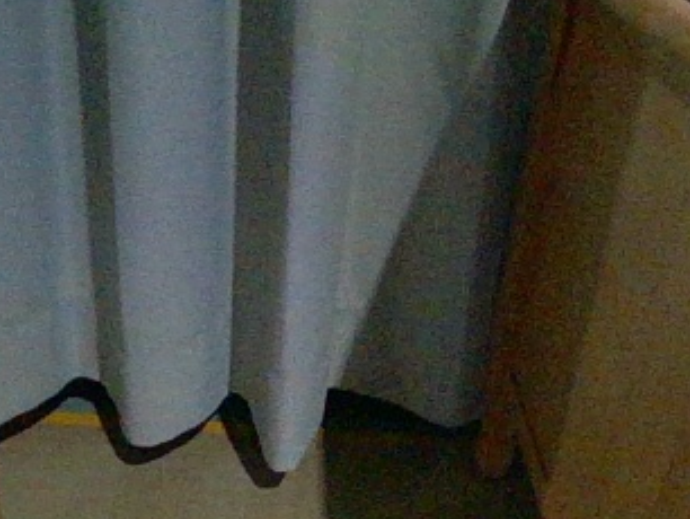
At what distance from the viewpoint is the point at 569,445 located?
611 millimetres

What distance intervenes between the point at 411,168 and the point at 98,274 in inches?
11.49

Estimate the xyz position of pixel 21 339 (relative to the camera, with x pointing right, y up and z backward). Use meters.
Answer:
(-0.289, -0.071, -0.779)

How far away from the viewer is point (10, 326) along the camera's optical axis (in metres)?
0.763

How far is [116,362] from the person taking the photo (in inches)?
32.55

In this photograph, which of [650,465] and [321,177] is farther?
[321,177]

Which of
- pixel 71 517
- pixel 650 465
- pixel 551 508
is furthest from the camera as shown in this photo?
pixel 71 517

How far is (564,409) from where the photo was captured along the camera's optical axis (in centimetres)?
62.5

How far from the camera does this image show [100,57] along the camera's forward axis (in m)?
0.688

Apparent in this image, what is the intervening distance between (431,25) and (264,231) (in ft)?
0.697

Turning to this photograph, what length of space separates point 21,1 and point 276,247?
27.7 centimetres

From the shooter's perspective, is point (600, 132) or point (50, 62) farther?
point (50, 62)

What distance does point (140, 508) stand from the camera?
0.809 m

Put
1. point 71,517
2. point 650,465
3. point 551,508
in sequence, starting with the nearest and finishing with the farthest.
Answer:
point 650,465, point 551,508, point 71,517

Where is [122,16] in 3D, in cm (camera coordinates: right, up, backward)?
(-16.1, 17.5, -65.1)

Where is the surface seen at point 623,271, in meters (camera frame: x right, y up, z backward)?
(0.156, -0.008, -0.526)

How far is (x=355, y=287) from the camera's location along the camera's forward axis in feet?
2.770

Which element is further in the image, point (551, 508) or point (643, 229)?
point (551, 508)

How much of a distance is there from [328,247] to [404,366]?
0.183m

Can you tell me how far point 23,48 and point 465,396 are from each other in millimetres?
508

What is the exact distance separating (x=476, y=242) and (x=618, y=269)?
266 millimetres

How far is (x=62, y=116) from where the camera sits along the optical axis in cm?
72.4

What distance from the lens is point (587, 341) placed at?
0.580 meters
